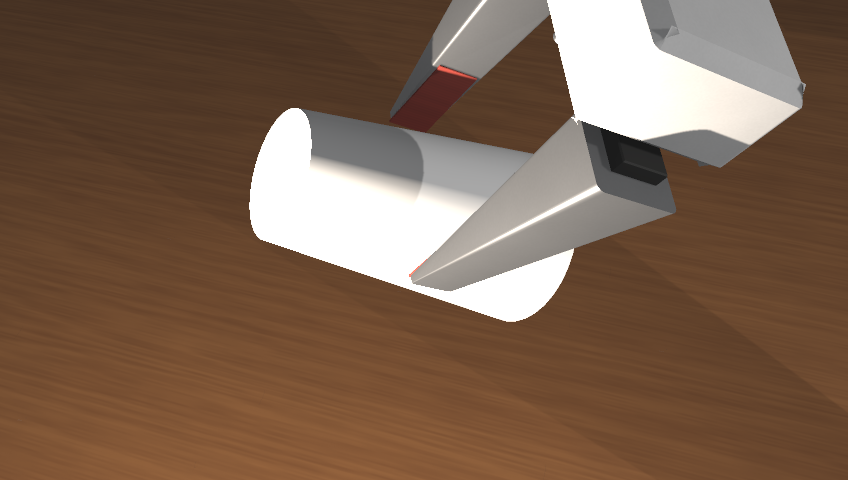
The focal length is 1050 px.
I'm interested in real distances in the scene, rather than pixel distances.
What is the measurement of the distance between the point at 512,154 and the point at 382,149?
65 mm

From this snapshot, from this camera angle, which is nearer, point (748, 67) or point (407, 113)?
point (748, 67)

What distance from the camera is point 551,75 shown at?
119.0 cm

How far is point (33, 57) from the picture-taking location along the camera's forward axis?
1.247m

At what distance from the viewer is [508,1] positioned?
37.9 cm

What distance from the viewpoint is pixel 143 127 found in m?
1.129

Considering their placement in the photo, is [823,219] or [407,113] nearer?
[407,113]

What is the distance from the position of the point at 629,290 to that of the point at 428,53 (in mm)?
552

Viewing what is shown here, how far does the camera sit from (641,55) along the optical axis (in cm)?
27.5

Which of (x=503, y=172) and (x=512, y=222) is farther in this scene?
(x=503, y=172)

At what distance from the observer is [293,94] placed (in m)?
1.172

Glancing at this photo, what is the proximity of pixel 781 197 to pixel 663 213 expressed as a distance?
29.53 inches

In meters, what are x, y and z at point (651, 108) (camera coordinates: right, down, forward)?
(0.063, -0.036, 0.292)

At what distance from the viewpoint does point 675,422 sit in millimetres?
806

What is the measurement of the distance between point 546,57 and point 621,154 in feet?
3.079

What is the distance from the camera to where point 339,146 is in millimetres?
376

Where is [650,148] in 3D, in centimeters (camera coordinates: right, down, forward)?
(6.8, -2.7, 31.4)
